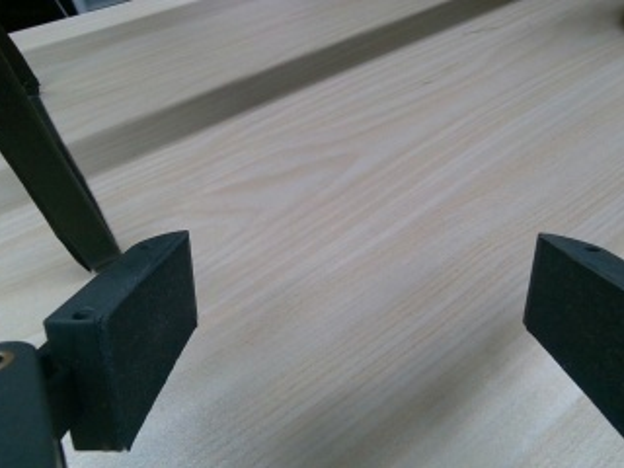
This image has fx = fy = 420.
| the spot at x=537, y=408 camera distance | 103 millimetres |
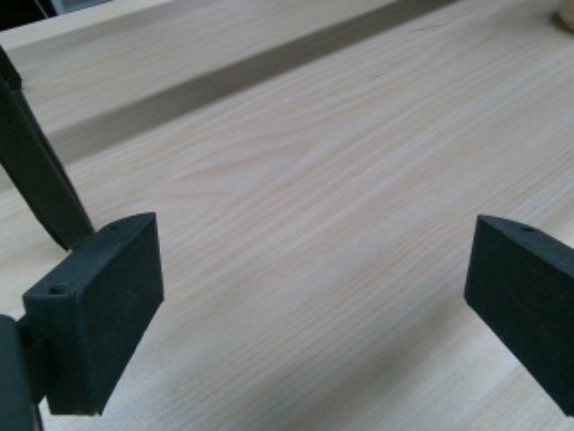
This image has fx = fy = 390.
| the spot at x=422, y=349 camera distance | 112 millimetres |
